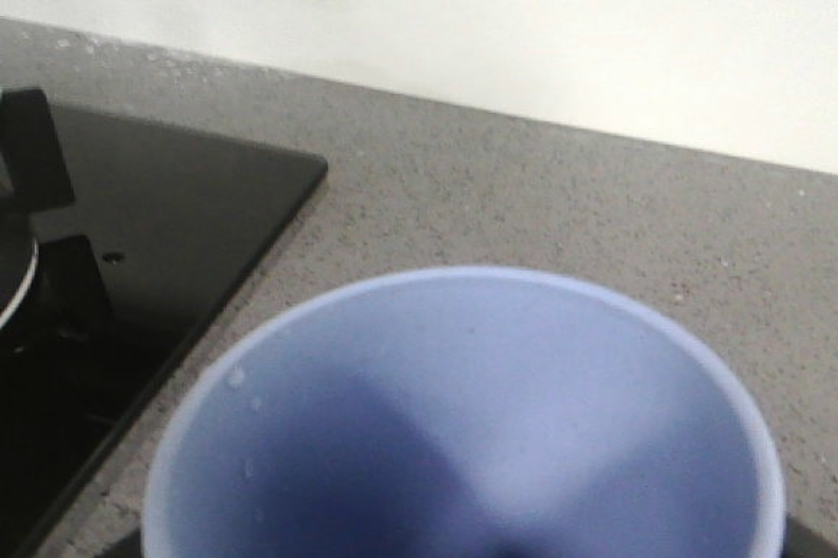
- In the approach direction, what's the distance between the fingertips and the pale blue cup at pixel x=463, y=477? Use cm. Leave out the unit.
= 1.2
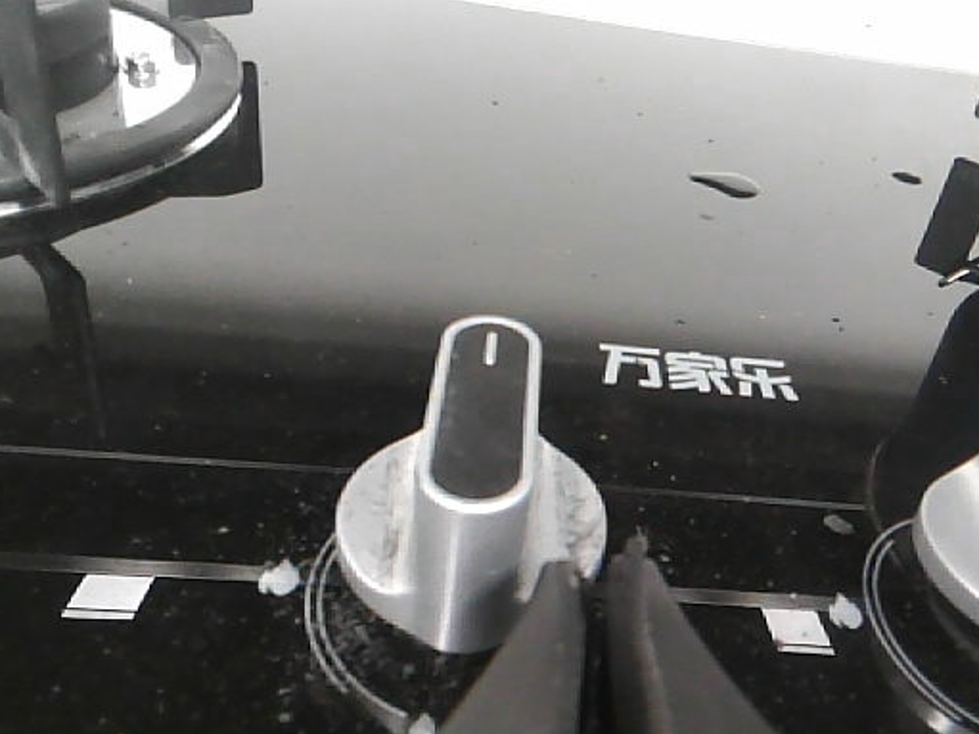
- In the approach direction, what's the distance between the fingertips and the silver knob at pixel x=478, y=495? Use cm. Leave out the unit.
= 1.5
